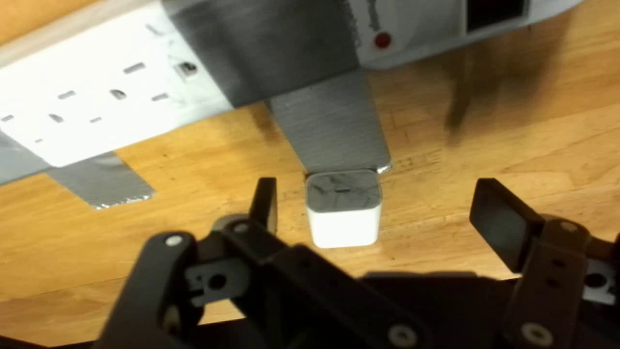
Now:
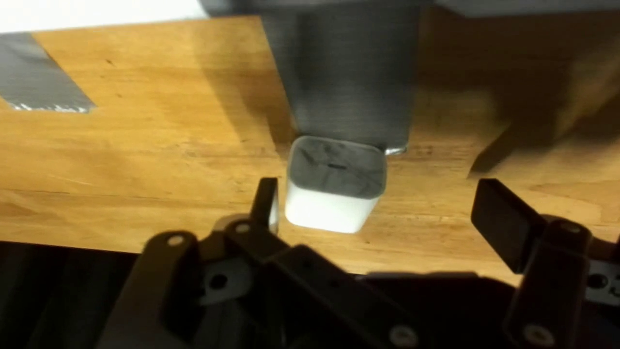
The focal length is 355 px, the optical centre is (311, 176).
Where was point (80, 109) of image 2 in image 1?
[145, 197]
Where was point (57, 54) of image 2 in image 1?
[129, 159]
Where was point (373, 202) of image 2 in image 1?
[377, 211]
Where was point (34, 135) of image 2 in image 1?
[109, 228]
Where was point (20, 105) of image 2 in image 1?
[100, 205]
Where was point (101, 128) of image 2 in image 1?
[160, 208]
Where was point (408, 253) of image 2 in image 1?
[432, 261]
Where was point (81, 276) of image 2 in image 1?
out of view
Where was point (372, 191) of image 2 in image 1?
[373, 201]
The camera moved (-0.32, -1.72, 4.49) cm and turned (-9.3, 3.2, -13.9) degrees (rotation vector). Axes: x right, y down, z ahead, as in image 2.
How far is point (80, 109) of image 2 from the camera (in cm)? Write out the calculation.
In image 1: (145, 197)
Lens distortion: small
With the camera's turn undone = (145, 197) rotated by (9.3, -3.2, 13.9) degrees = (125, 95)
Shift in x = 125 - 80 = 45 px
Pixels from centre = 125 - 311 = -186 px
Depth = (focal length · move right - pixels from centre · move ahead) / shift = (355 · (-0.32) - (-186) · 4.49) / 45 = (-113.6 - (-835.14)) / 45 = 721.54 / 45 = 16.0 cm
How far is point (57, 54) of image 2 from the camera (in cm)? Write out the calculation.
In image 1: (129, 159)
Lens distortion: small
With the camera's turn undone = (129, 159) rotated by (9.3, -3.2, 13.9) degrees = (114, 50)
Shift in x = 114 - 57 = 57 px
Pixels from centre = 114 - 311 = -197 px
Depth = (focal length · move right - pixels from centre · move ahead) / shift = (355 · (-0.32) - (-197) · 4.49) / 57 = (-113.6 - (-884.53)) / 57 = 770.93 / 57 = 13.5 cm
